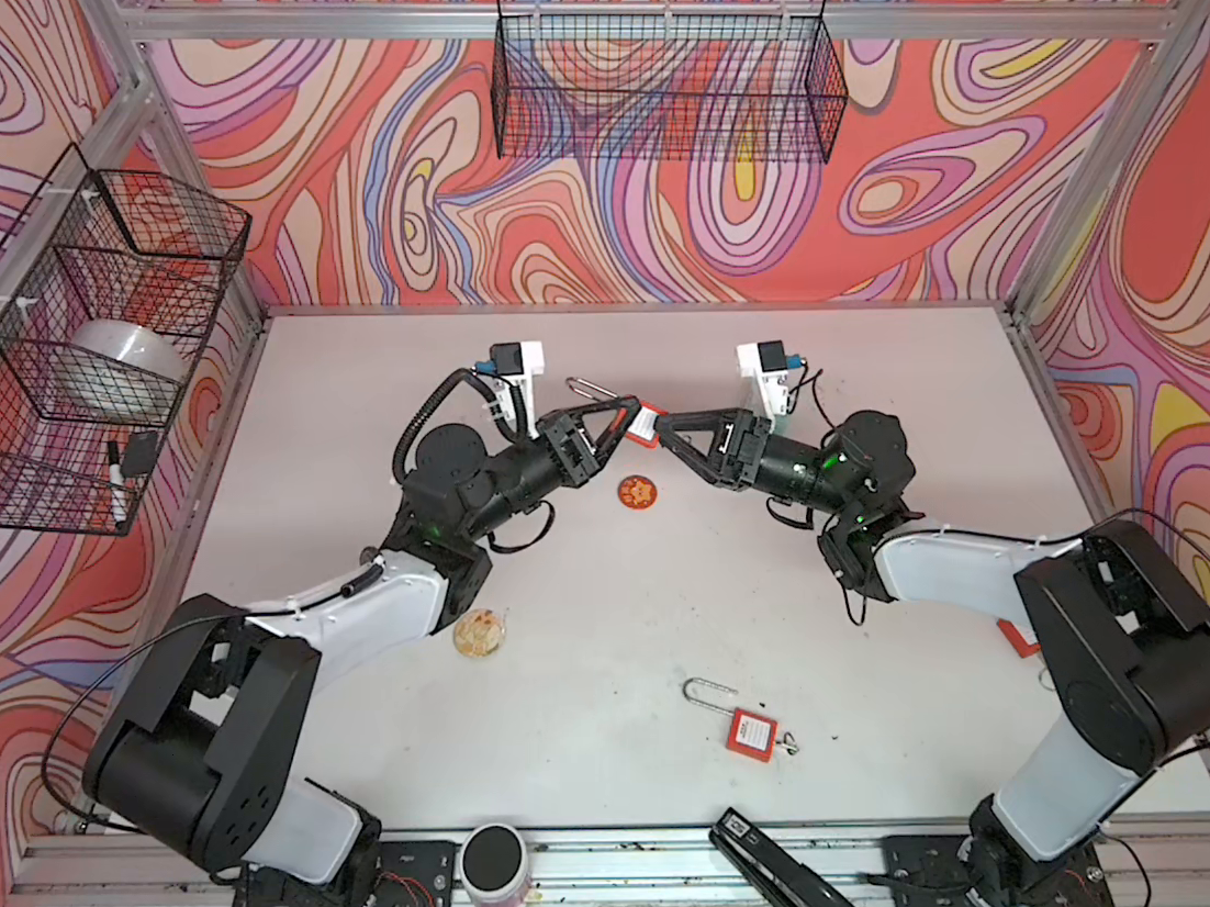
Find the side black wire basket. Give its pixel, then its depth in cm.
(40, 405), 75.0 cm
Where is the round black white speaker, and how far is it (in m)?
(493, 857), 0.714 m
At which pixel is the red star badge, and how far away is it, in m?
(638, 492), 1.023 m
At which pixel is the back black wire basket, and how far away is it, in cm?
(716, 67), 100.4 cm
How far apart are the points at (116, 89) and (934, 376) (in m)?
1.12
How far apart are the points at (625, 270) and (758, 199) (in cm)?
22.7
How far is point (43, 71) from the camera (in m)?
0.81
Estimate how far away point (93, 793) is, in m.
0.45
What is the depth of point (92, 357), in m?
0.70
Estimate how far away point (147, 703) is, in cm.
45.4
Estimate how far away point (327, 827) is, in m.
0.61
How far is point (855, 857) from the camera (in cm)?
77.5
